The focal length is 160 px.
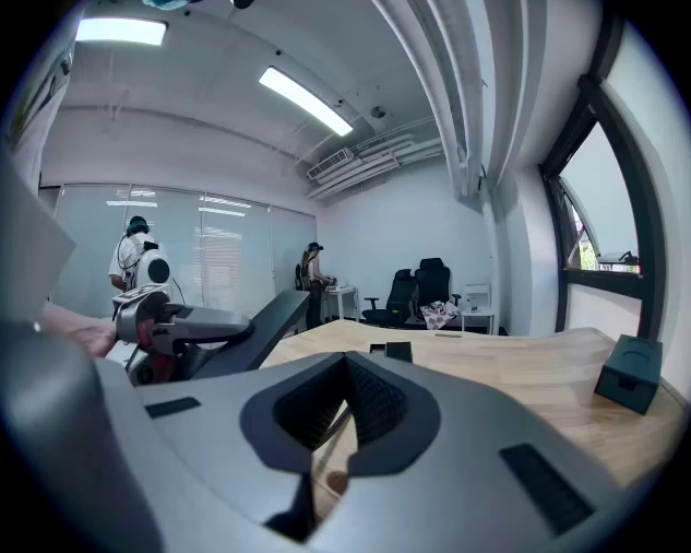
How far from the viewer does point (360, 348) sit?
2.099 feet

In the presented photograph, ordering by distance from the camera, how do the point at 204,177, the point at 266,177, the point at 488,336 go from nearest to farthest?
1. the point at 488,336
2. the point at 204,177
3. the point at 266,177

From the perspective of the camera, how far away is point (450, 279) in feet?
7.31

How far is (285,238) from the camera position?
10.361ft

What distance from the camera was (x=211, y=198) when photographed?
2.06 m

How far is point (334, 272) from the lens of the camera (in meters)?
3.56

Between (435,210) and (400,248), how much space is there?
2.752 feet

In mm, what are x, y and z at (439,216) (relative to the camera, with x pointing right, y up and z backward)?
(1453, 916, -2273)

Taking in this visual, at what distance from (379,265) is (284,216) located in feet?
6.94

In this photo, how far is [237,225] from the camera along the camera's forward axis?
245.4cm

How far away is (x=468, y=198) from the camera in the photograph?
6.468 ft

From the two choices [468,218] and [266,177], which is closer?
[468,218]

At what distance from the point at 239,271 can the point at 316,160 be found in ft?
8.77

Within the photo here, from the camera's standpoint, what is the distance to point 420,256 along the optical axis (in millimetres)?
2487

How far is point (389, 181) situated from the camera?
274.3 centimetres

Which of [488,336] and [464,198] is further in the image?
[464,198]

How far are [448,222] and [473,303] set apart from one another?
124.3cm

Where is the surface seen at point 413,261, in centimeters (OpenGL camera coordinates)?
(109.9, 23.6, -256.9)

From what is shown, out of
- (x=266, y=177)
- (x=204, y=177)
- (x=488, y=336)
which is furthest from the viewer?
(x=266, y=177)

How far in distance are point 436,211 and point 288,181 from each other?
294.6cm

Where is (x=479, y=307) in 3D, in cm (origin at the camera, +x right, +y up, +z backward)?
(176.0, -42.0, -181.1)

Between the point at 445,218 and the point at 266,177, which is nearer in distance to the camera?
the point at 445,218

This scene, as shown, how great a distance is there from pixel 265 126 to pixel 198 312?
3.38 m
